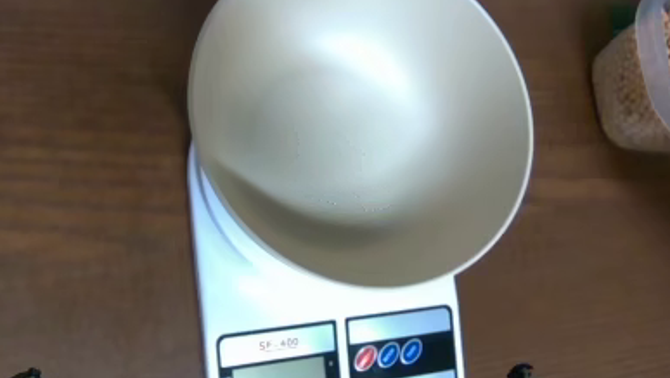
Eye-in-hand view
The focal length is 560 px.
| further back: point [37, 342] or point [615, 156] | Point [615, 156]. |
